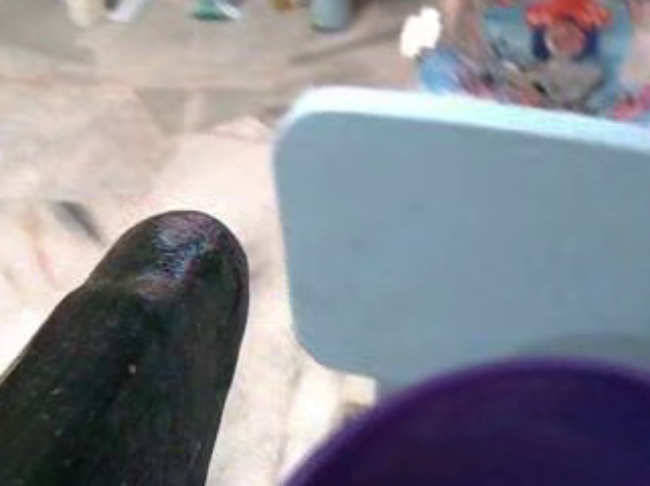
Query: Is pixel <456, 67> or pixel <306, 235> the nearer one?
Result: pixel <306, 235>
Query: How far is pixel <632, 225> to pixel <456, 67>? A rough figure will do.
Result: 634 mm
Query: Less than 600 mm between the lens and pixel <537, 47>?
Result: no
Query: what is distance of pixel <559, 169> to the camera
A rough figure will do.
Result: 412 mm
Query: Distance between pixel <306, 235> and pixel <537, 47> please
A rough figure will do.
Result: 908 mm
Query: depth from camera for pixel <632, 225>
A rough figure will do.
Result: 419 mm
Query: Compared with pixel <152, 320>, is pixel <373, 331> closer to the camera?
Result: no
